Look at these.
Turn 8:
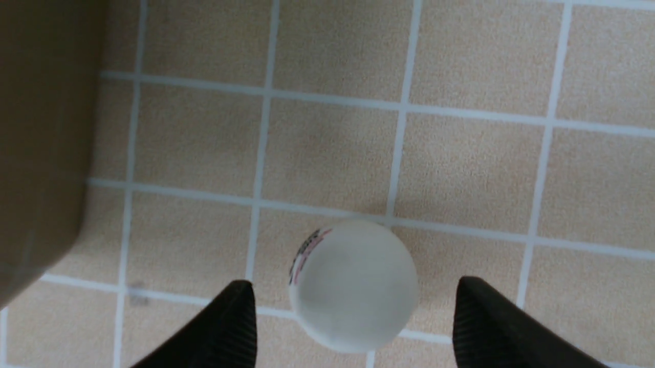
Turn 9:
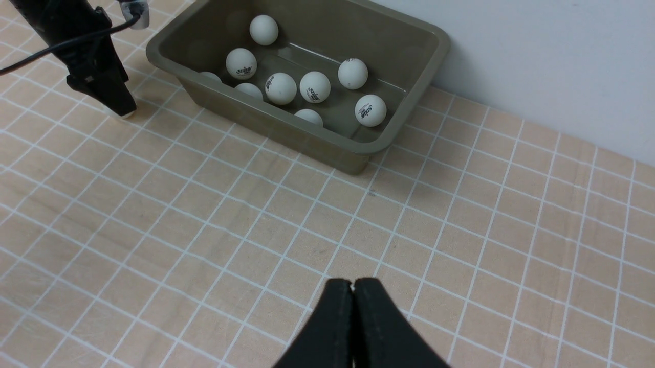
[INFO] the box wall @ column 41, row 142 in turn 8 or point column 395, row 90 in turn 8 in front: box wall @ column 41, row 142 in turn 8
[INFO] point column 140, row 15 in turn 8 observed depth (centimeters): 16.2
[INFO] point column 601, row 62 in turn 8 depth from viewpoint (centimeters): 14.8
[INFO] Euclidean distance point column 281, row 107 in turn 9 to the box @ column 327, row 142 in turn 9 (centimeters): 16.4
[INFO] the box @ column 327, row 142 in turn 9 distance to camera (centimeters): 46.7
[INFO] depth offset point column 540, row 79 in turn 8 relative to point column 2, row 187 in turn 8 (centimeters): 3.9
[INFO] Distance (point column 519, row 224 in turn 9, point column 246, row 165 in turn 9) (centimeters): 32.4
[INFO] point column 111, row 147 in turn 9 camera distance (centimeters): 56.0
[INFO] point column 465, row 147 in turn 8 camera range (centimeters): 15.5
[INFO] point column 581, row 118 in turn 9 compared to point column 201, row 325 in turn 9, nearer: point column 201, row 325 in turn 9
